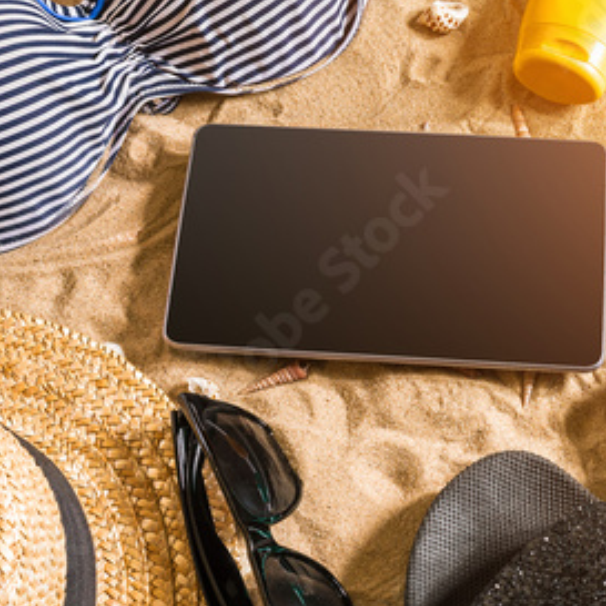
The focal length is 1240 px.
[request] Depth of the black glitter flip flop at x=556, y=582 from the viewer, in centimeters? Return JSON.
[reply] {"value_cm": 48}
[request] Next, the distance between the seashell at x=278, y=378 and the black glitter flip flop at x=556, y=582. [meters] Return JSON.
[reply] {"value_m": 0.16}
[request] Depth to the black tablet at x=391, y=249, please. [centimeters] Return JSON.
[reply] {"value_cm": 58}
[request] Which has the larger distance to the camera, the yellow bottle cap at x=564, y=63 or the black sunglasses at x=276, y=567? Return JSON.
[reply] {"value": "yellow bottle cap"}
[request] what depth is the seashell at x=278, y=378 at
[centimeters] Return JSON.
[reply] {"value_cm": 57}
